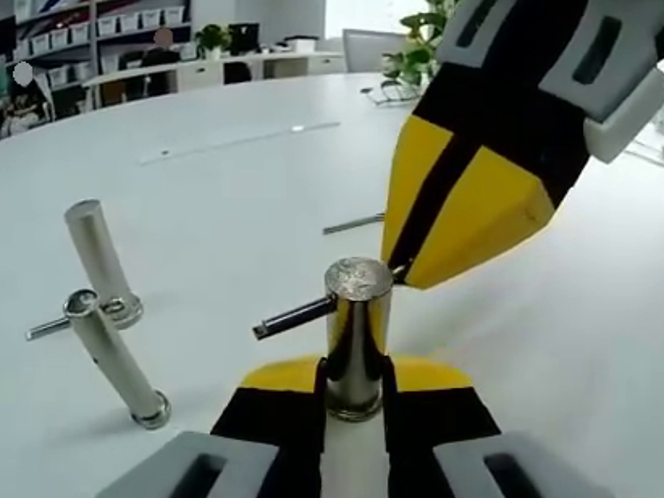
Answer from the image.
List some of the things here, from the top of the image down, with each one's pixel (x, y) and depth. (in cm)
1. white storage bin: [173, 16]; 408.3 cm
2. white storage bin: [151, 18]; 387.8 cm
3. white storage bin: [131, 21]; 370.5 cm
4. green potted plant: [214, 39]; 292.2 cm
5. gray mesh chair: [364, 50]; 159.6 cm
6. white desk: [214, 68]; 256.1 cm

